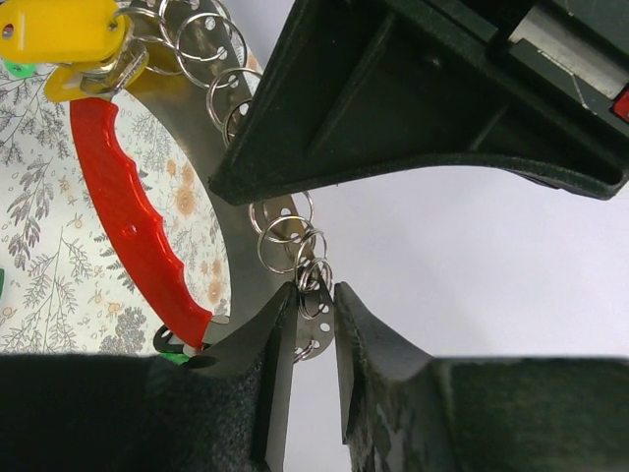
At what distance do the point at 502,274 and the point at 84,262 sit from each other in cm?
64.0

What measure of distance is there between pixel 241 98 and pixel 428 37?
0.208 feet

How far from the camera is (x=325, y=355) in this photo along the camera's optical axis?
723 mm

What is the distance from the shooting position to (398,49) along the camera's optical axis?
106 mm

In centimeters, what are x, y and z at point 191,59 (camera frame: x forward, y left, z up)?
(12.9, 4.3, 6.1)

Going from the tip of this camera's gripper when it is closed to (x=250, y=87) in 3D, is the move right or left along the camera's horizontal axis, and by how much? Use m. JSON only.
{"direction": "left", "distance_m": 0.022}

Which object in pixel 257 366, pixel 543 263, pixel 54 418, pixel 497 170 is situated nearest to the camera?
pixel 54 418

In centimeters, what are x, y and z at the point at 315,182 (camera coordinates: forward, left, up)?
(12.4, 0.1, 1.9)

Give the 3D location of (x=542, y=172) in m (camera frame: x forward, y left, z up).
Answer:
(0.102, -0.060, 0.018)

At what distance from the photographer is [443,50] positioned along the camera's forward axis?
0.318ft

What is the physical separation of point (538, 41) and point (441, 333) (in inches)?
25.54

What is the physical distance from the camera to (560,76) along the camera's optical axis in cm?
8.8

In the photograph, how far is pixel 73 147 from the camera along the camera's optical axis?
40.1cm

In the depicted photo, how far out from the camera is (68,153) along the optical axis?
396 millimetres

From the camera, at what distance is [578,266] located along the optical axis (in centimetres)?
65.1

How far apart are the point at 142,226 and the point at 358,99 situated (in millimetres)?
102

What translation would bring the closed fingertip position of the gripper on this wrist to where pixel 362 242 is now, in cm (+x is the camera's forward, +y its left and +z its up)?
(61.8, -8.8, 1.5)

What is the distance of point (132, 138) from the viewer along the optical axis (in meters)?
0.478

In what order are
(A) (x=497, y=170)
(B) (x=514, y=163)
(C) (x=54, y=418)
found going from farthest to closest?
(A) (x=497, y=170), (B) (x=514, y=163), (C) (x=54, y=418)

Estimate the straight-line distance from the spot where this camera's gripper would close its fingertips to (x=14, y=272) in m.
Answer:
0.341

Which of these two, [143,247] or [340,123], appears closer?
[340,123]

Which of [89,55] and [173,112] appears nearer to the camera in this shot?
[89,55]

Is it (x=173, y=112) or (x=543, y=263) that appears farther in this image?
(x=543, y=263)

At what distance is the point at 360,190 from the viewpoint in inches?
31.59

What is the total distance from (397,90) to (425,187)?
26.97 inches

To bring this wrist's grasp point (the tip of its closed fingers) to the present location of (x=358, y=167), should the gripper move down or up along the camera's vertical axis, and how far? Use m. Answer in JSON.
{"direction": "up", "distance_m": 0.041}

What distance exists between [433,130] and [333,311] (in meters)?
0.072
